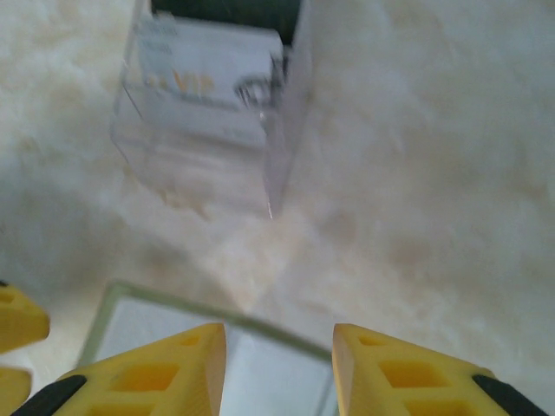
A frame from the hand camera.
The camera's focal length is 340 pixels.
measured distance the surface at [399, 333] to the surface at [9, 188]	30.6 cm
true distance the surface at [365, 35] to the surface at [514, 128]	11.6 cm
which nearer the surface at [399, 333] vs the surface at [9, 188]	The surface at [399, 333]
